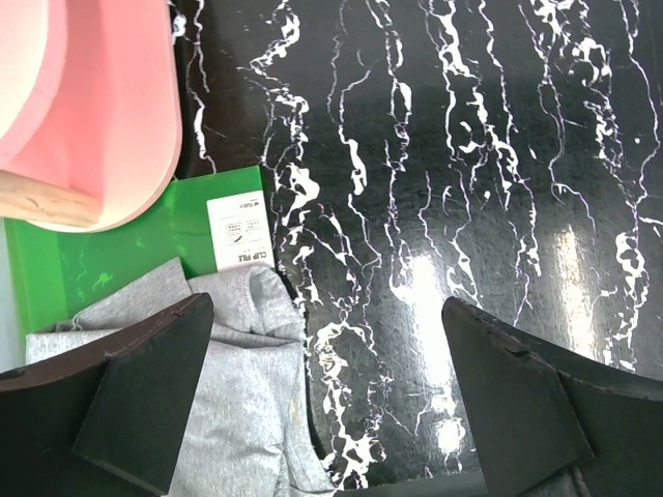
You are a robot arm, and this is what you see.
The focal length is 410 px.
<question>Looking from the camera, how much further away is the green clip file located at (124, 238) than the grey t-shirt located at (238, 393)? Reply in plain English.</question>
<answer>Something like 1.9 inches.</answer>
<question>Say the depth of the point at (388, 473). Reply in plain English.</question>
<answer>Somewhere near 14.8 inches.</answer>
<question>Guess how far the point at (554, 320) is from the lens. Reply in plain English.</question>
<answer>Its depth is about 15.0 inches.</answer>
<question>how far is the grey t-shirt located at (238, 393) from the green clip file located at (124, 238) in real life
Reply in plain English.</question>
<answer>Just about 7.1 inches.</answer>
